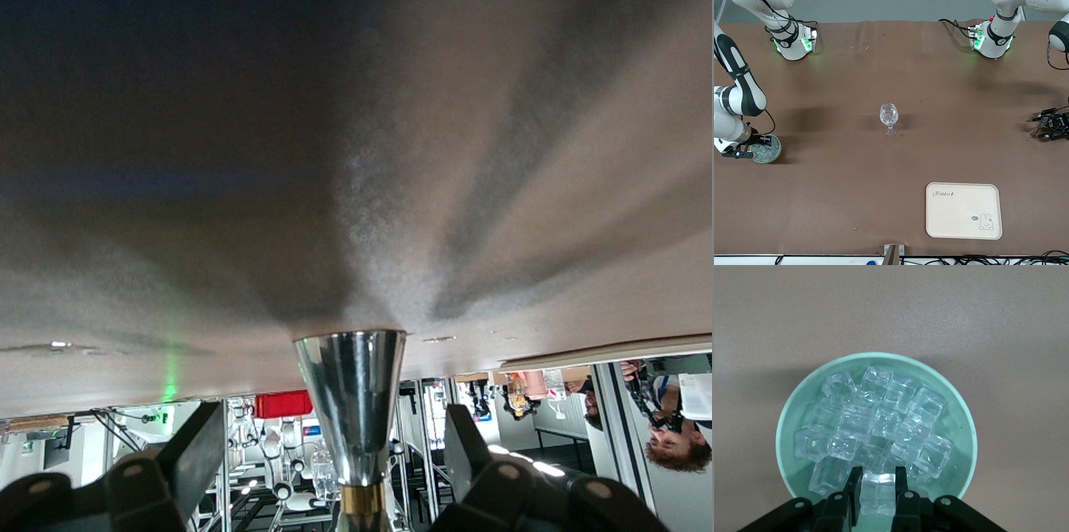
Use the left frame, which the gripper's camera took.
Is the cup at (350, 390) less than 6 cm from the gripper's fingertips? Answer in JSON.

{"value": true}

